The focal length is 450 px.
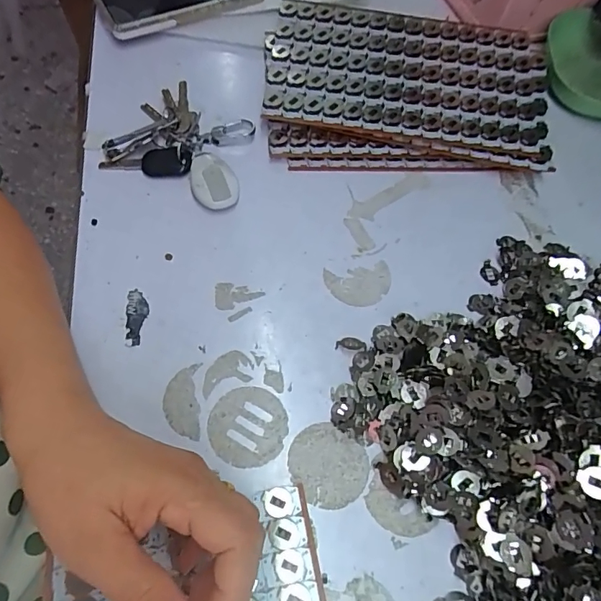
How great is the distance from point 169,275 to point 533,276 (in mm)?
293

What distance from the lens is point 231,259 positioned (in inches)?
14.34

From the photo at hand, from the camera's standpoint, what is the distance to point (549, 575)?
25.9 cm

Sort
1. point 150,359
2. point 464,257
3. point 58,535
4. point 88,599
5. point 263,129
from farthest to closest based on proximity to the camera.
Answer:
1. point 263,129
2. point 464,257
3. point 150,359
4. point 88,599
5. point 58,535

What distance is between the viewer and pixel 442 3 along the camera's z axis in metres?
0.542

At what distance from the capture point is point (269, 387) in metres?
0.321

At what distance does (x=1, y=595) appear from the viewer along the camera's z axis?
0.839 feet

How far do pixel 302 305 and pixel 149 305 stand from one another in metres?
0.117

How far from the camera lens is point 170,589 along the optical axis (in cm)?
19.0

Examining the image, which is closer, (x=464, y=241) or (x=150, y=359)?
(x=150, y=359)

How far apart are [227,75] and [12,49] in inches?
60.41

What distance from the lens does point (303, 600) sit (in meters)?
0.258

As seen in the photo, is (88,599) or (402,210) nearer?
(88,599)

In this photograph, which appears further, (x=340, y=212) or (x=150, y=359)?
(x=340, y=212)

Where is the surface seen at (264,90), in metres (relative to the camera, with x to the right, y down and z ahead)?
(-0.033, -0.194, 0.424)

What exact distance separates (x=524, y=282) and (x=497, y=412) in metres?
0.132

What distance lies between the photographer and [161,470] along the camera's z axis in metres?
0.208

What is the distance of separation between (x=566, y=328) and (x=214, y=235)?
0.904ft

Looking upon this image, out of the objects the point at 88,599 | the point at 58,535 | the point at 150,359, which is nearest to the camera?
the point at 58,535

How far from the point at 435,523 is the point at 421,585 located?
1.46 inches

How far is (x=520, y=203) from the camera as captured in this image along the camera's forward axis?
414 millimetres

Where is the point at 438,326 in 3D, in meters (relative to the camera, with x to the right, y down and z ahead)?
(0.104, 0.020, 0.344)

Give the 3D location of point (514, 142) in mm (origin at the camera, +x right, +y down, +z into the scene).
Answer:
(190, -140, 414)
